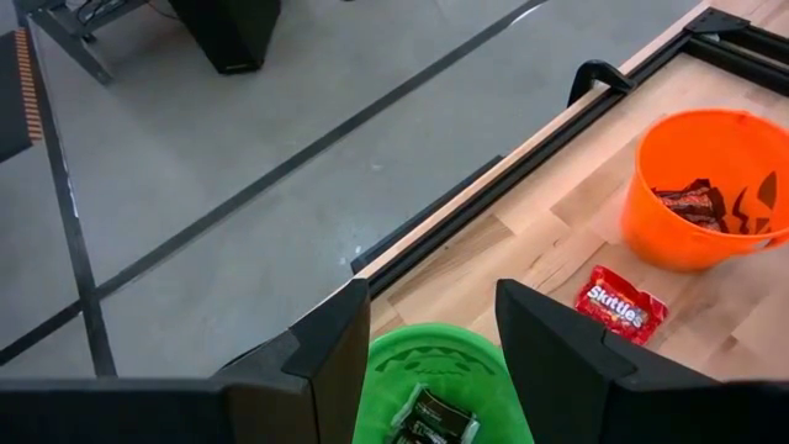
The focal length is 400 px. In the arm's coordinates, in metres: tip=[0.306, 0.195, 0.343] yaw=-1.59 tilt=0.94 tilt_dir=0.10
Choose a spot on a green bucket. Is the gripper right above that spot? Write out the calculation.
Green bucket: pixel (437, 355)
Going straight down, the gripper lands at: (466, 433)
Gap right in the picture ≈ -0.018 m
Gap up in the picture ≈ 0.054 m
Picture right, in the arm's axes = (cos(yaw), sin(yaw)) = (cos(-1.59), sin(-1.59)) = (-0.019, -1.000)
Picture up, in the arm's axes = (-sin(yaw), cos(yaw)) = (1.000, -0.019)
Move = gap right × picture right + gap up × picture up = -0.018 × (-0.019, -1.000) + 0.054 × (1.000, -0.019) = (0.054, 0.017) m
New position = tip + move = (0.306, 0.195) + (0.054, 0.017) = (0.360, 0.212) m
Distance to move = √(0.054² + 0.017²) = 0.057 m
Lined up (within 0.02 m)? 0.057 ≥ 0.02, so no
